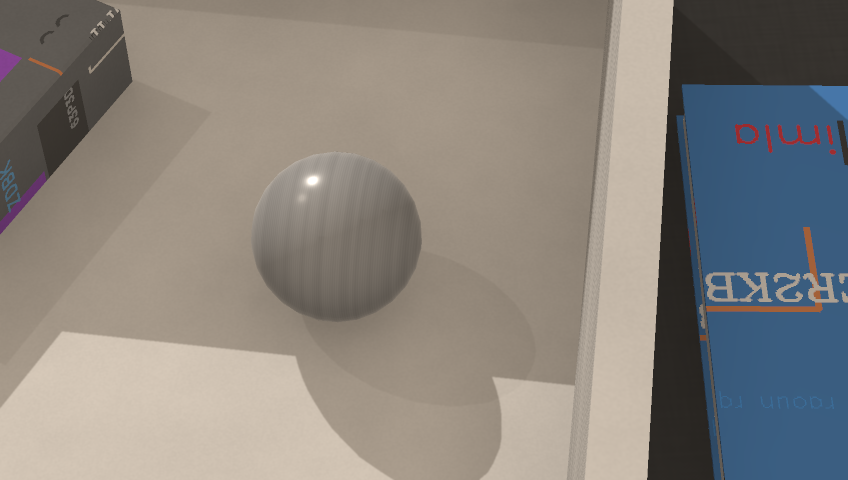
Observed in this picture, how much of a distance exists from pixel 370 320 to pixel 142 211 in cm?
6.6

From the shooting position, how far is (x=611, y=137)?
32.3cm

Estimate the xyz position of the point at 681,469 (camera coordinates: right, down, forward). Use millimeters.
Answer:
(59, 52, 417)

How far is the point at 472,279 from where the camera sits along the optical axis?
1.465 feet

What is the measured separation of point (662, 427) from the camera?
0.424 metres

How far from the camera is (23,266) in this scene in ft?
1.470

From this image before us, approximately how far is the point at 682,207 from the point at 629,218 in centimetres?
15.9

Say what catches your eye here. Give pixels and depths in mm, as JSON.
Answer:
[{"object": "ball", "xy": [336, 236], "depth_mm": 409}]

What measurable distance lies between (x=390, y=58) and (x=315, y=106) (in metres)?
0.026

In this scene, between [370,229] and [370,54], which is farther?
[370,54]

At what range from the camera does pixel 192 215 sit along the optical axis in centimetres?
45.8

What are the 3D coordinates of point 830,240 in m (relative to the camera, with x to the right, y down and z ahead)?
(0.098, 0.000, 0.442)

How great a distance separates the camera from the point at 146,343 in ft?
1.425

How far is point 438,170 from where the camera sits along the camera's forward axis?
1.534ft

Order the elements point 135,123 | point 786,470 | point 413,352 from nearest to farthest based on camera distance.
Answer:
1. point 786,470
2. point 413,352
3. point 135,123

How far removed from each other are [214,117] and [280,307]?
0.064 meters

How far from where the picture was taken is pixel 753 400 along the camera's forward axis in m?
0.414

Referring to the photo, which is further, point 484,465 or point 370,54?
point 370,54
